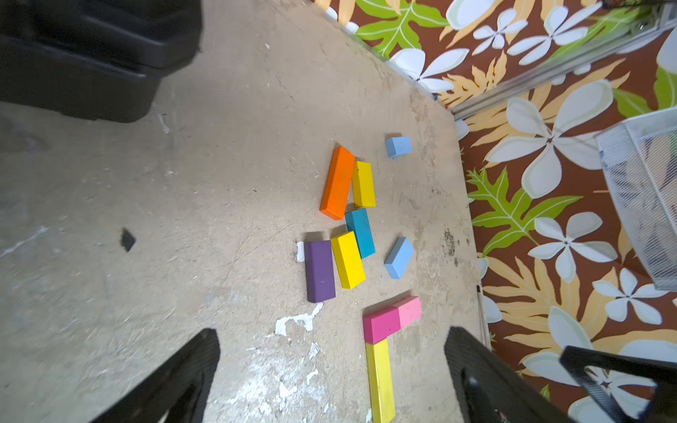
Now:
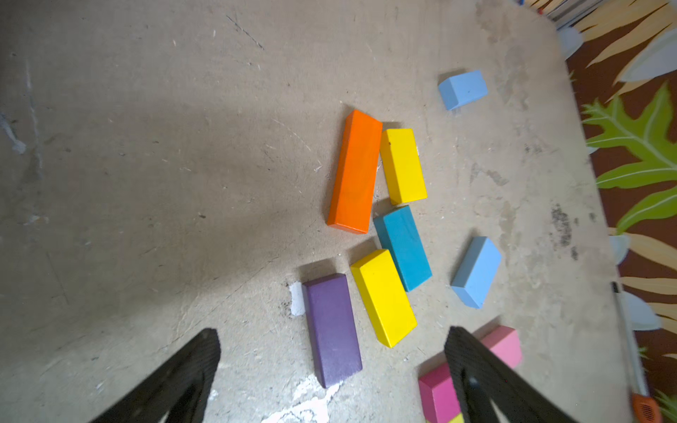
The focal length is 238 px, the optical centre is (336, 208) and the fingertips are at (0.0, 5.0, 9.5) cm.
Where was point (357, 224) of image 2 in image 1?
[337, 212]
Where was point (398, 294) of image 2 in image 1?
[357, 258]
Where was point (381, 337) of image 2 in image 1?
[345, 283]
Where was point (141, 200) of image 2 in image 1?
[224, 174]
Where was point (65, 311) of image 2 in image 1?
[181, 229]
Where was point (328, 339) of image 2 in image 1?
[320, 275]
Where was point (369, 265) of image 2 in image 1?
[342, 237]
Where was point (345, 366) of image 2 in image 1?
[327, 293]
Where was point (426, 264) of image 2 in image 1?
[372, 244]
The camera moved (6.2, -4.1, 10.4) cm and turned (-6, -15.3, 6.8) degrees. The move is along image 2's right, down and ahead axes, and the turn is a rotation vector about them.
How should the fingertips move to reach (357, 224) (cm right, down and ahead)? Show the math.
Same point in image 1: (337, 212)
Lens distortion: small
Without the rotation = (337, 212) rotated by (6, 15.3, -6.8) degrees = (401, 183)
Parallax in x = 401 − 357 = 44 px
Pixels from centre = 401 − 336 = 65 px
Depth = (focal length × move right − pixels from centre × move ahead) ÷ parallax = (238 × 6.2 − 65 × 10.4) ÷ 44 = (1475.6 − 676) ÷ 44 = 799.6 ÷ 44 = 18.2 cm
Right of the camera = (x − centre x) × depth ÷ focal length = (357 − 336) × 18.2 ÷ 238 = 1.6 cm
Down from the camera = (y − centre y) × depth ÷ focal length = (224 − 208) × 18.2 ÷ 238 = 1.2 cm
Offset = (right, down, depth) − fingertips = (1.6, 1.2, 18.2) − (0.0, 5.0, 9.5) = (1.6, -3.8, 8.7) cm
Would the fingertips close on that exact spot? no
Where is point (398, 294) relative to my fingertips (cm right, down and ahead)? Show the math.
Same point in image 1: (357, 258)
Lens distortion: small
Without the rotation = (357, 258) rotated by (6, 15.3, -6.8) degrees = (428, 228)
Parallax in y = 228 − 294 = -66 px
Pixels from centre = 228 − 208 = 20 px
Depth = (focal length × move down − pixels from centre × move ahead) ÷ parallax = (238 × (-4.1) − 20 × 10.4) ÷ (-66) = (-975.8 − 208) ÷ (-66) = -1183.8 ÷ (-66) = 17.9 cm
Right of the camera ≈ 4.7 cm
Down from the camera ≈ 6.1 cm
Offset = (right, down, depth) − fingertips = (4.7, 6.1, 17.9) − (0.0, 5.0, 9.5) = (4.7, 1.1, 8.4) cm
Would the fingertips close on that exact spot? no
